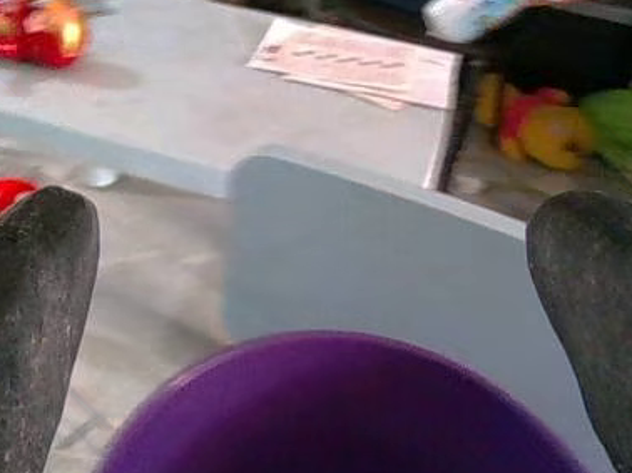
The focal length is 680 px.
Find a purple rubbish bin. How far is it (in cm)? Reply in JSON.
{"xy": [244, 428], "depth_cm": 46.2}
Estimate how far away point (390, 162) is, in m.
0.880
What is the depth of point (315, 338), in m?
0.436
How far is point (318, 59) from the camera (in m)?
1.109
